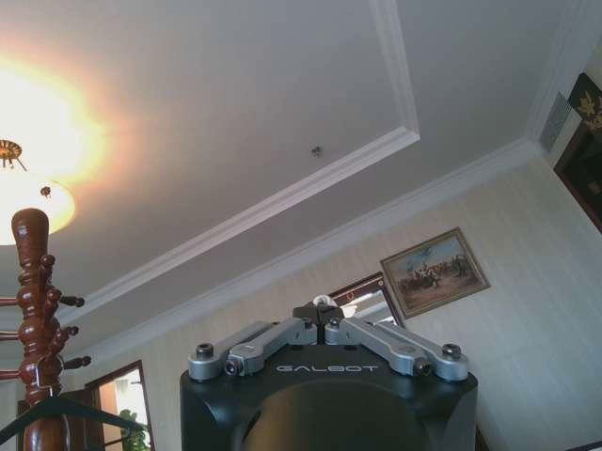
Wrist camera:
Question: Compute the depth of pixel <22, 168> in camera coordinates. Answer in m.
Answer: 1.92

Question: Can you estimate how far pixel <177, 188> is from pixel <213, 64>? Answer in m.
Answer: 1.05

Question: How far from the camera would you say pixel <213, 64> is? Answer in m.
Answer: 1.81

